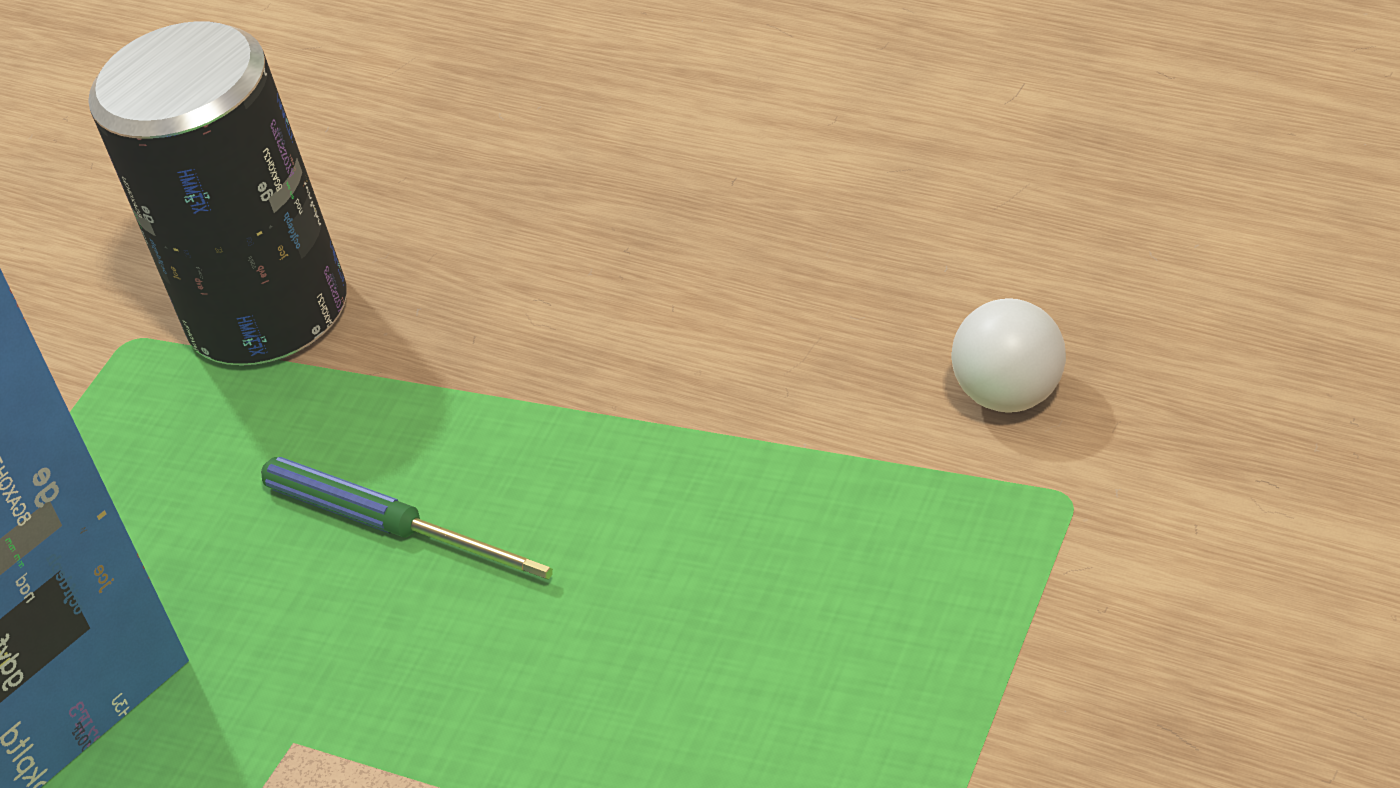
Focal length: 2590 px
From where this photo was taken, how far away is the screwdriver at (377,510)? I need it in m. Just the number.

0.921

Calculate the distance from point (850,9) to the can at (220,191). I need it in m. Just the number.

0.302

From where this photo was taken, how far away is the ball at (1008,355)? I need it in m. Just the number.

0.890

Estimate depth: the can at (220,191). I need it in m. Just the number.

0.943

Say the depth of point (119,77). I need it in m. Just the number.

0.946

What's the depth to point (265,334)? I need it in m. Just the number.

0.991

